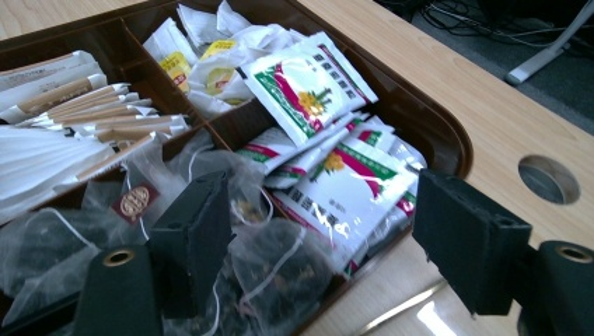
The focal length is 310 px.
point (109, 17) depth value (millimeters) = 227
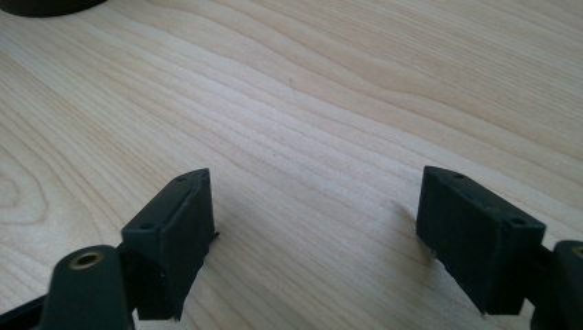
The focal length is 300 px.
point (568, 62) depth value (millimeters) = 145
